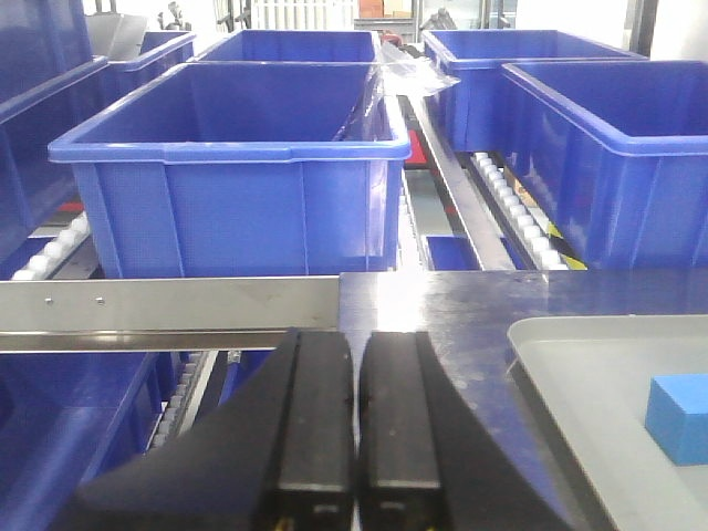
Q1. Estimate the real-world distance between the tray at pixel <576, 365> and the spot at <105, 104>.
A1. They're about 31.8 in apart.

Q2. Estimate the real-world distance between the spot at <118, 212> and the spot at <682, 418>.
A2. They're about 19.5 in apart.

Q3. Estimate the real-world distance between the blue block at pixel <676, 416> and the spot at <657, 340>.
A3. They're about 5.6 in apart.

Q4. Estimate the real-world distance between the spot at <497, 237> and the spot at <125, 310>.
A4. They're about 17.0 in apart.

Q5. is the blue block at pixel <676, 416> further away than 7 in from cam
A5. Yes

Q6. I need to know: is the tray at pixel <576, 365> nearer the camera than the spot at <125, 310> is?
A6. Yes

